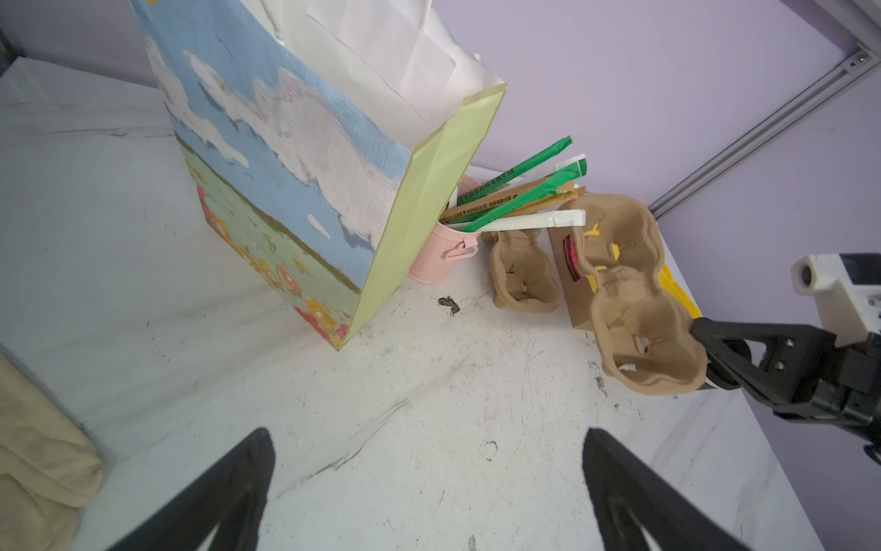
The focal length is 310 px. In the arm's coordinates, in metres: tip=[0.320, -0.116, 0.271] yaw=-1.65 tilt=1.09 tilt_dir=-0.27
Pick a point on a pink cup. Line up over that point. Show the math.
Pink cup: at (451, 245)
Going straight down, the gripper lands at: (334, 482)
Gap right in the picture ≈ 0.084 m
Gap up in the picture ≈ 0.211 m
Picture right, in the arm's axes = (cos(yaw), sin(yaw)) = (cos(-1.65), sin(-1.65)) = (-0.079, -0.997)
Picture up, in the arm's axes = (-sin(yaw), cos(yaw)) = (0.997, -0.079)
Move = gap right × picture right + gap up × picture up = 0.084 × (-0.079, -0.997) + 0.211 × (0.997, -0.079) = (0.204, -0.100) m
Goal = tip + move = (0.320, -0.116) + (0.204, -0.100) = (0.524, -0.216) m
Distance to move = √(0.204² + (-0.100)²) = 0.227 m
Already lined up (within 0.02 m)? 0.227 ≥ 0.02, so no
